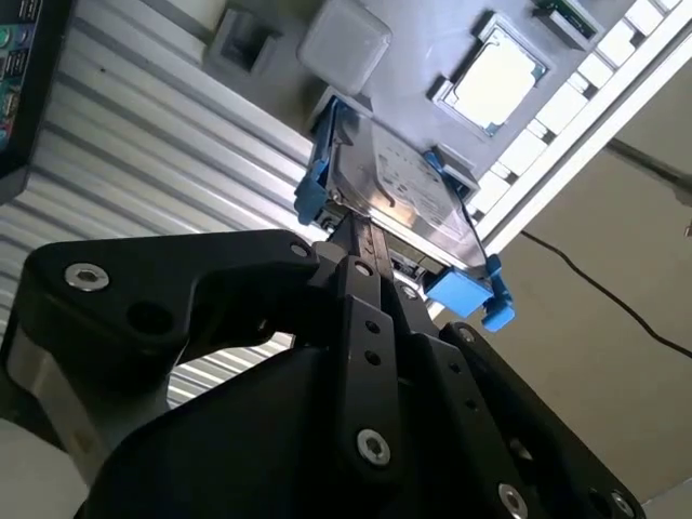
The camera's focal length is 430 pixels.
Q1. What depth would a depth sensor at the camera report for the spot at <659, 471>?
A1. The spot at <659, 471> is at a depth of 205.3 cm.

Q2. At what distance from the camera does the spot at <510, 82> appear?
A2. The z-distance from the camera to the spot at <510, 82> is 28.3 cm.

Q3. For the spot at <370, 361> and the spot at <631, 62>, whose distance to the camera is larger?
A3. Between the spot at <370, 361> and the spot at <631, 62>, the object deeper in the scene is the spot at <631, 62>.

Q4. Estimate the depth separation of the spot at <661, 249> relative to the spot at <554, 156>.
A4. The spot at <661, 249> is farther from the camera than the spot at <554, 156> by 99.3 cm.

Q5. Compute the depth of the spot at <220, 238> in camera coordinates.
A5. The camera depth at the spot at <220, 238> is 9.5 cm.

